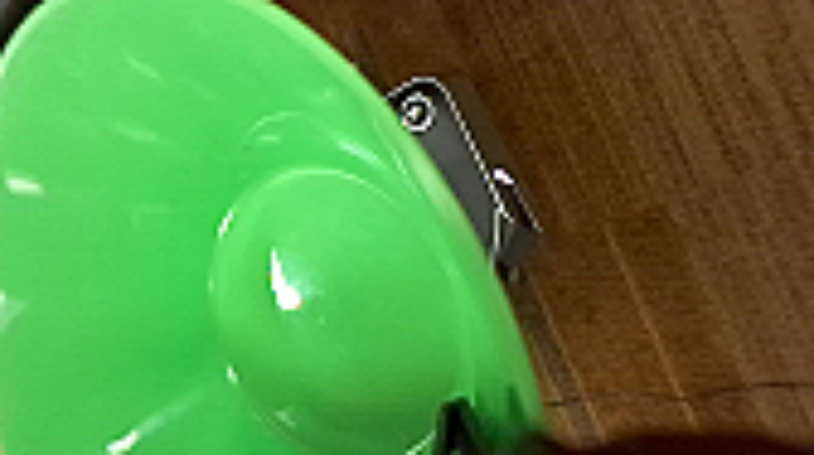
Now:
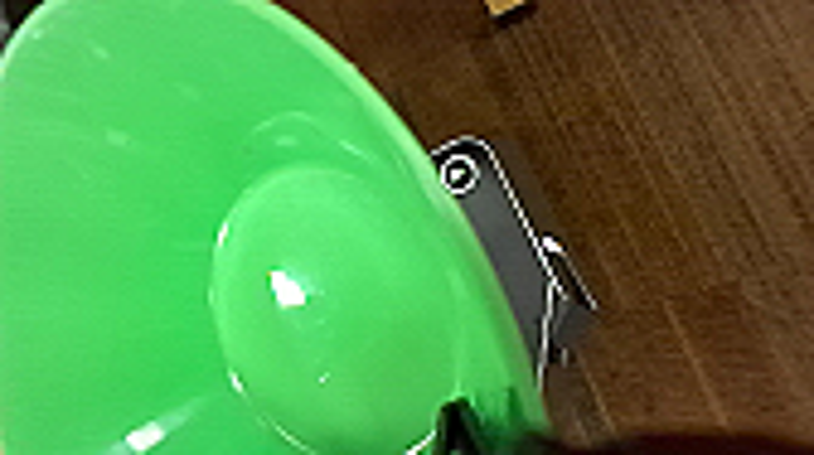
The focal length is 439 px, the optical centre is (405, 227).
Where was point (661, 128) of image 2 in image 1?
[605, 65]
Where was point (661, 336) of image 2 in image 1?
[600, 255]
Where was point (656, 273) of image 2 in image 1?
[598, 199]
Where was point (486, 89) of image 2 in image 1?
[444, 28]
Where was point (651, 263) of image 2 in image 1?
[593, 191]
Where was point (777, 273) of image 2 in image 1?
[700, 194]
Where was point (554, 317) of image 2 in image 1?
[501, 238]
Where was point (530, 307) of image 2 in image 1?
[481, 230]
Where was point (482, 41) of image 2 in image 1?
out of view
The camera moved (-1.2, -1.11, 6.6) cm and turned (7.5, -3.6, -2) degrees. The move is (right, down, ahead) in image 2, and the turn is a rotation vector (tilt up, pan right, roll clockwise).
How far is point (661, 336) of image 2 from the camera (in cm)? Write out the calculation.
In image 1: (600, 255)
Lens distortion: small
With the camera's turn undone = (600, 255) rotated by (-7.5, 3.6, 2) degrees = (636, 323)
Shift in x = 636 - 661 = -25 px
Pixels from centre = 636 - 405 = 231 px
Depth = (focal length × move right - pixels from centre × move ahead) / shift = (439 × (-1.2) - 231 × 6.6) / (-25) = (-526.8 - 1524.6) / (-25) = -2051.4 / (-25) = 82.1 cm
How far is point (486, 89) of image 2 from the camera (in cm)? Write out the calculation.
In image 1: (444, 28)
Lens distortion: small
With the camera's turn undone = (444, 28) rotated by (-7.5, 3.6, 2) degrees = (475, 94)
Shift in x = 475 - 486 = -11 px
Pixels from centre = 475 - 405 = 70 px
Depth = (focal length × move right - pixels from centre × move ahead) / shift = (439 × (-1.2) - 70 × 6.6) / (-11) = (-526.8 - 462) / (-11) = -988.8 / (-11) = 89.9 cm
